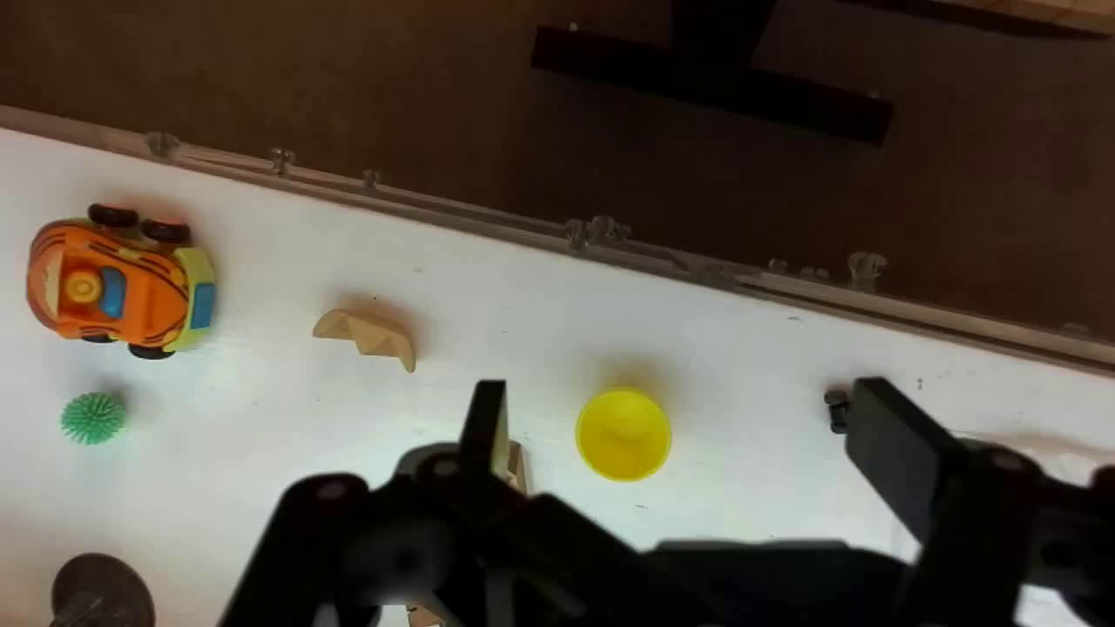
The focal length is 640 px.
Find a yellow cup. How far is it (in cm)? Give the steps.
Location: (621, 423)
Opposite edges: (589, 401), (657, 469)
Size in pixels = √((657 - 589)² + (469 - 401)²) = 96 px
Physical size ≈ 5.9 cm
Distance = focal length × physical size / size in pixels = 640 × 5.9 / 96 = 39.3 cm
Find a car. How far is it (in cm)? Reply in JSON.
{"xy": [122, 281], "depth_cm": 40.6}
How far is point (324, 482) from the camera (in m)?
0.107
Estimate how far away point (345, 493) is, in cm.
10.7
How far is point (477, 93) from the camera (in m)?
1.125
